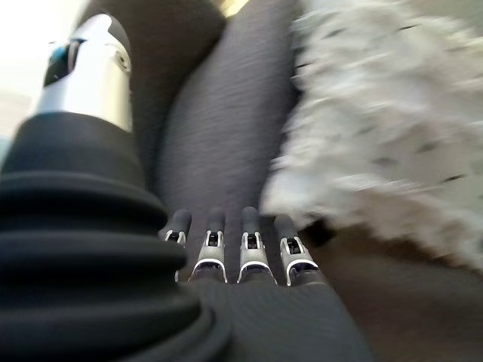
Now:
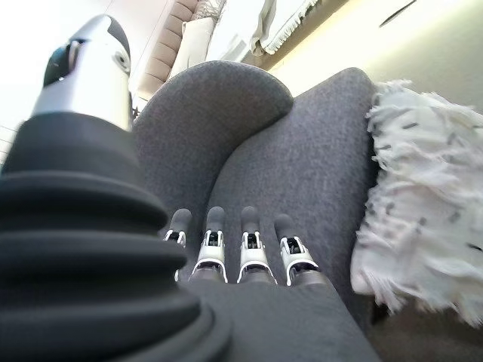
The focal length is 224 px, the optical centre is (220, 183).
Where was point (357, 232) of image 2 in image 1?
[275, 160]
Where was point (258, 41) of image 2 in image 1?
out of view
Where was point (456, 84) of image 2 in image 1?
out of view
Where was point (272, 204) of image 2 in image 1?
[203, 140]
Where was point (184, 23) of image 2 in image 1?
out of view
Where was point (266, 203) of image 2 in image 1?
[199, 139]
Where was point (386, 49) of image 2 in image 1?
out of view
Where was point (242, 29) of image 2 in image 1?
out of view
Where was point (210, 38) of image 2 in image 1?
out of view
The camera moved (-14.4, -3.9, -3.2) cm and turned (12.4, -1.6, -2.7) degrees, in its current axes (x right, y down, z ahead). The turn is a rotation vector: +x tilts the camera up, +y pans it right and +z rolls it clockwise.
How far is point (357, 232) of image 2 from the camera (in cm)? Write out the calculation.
In image 1: (275, 160)
Lens distortion: small
With the camera's turn undone = (275, 160) rotated by (-12.4, 1.6, 2.7) degrees = (282, 211)
Disparity in x = 282 - 357 = -75 px
Pixels from centre = 282 - 220 = 62 px
Depth = (focal length * move right - pixels from centre * move ahead) / disparity = (224 * (-14.4) - 62 * (-3.2)) / (-75) = (-3225.6 - (-198.4)) / (-75) = -3027.2 / (-75) = 40.4 cm
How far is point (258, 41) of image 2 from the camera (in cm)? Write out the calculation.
In image 1: out of view, so can't triangulate
Depth by eye ≈ 130.9 cm
